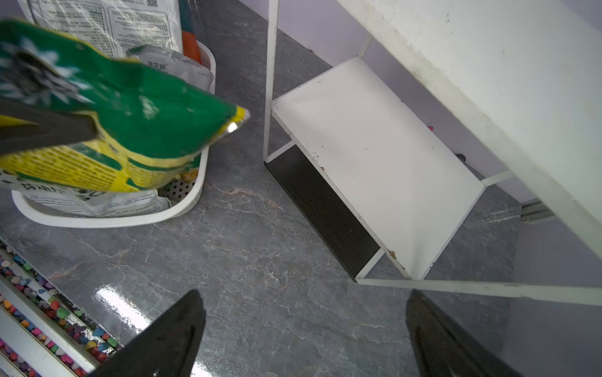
**Question:** what is distance between the bag at (130,123) and point (301,210)
Use centimeters. Number only.
**Answer:** 34.0

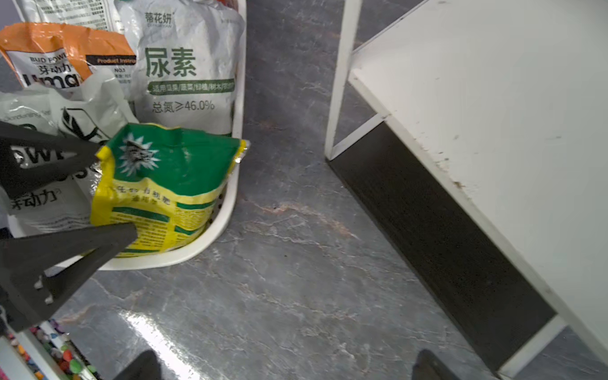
**Question:** what is distance between the shelf at (525,124) and the white tub at (175,256)
Use centimeters. Number only.
**Answer:** 29.1

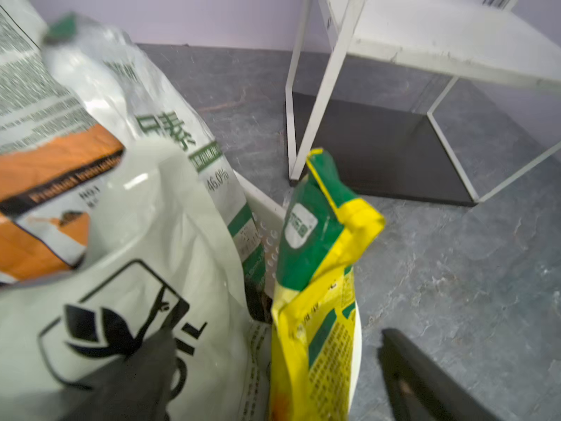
**Question:** what is distance between point (61,179) and point (382,305)
Use centimeters. Number only.
**Answer:** 28.3

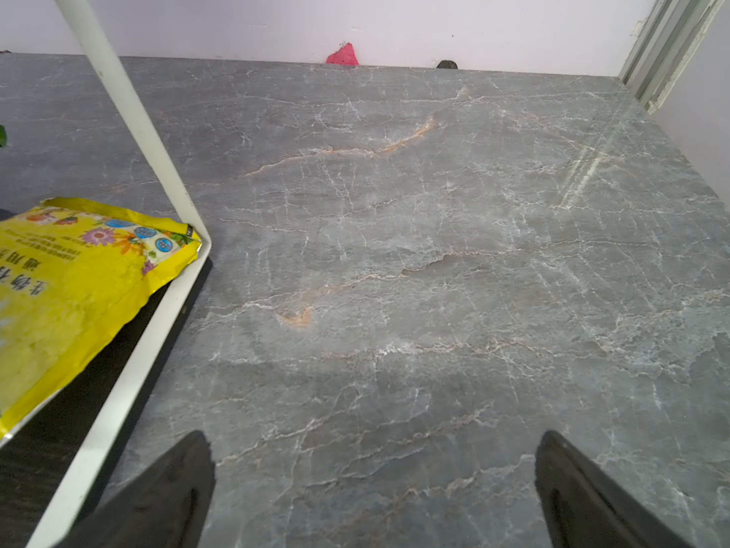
**Question:** what is distance between the round white shelf post at (115,88) and the crinkled yellow bag at (17,307)
Use centimeters. Number only.
**Answer:** 9.7

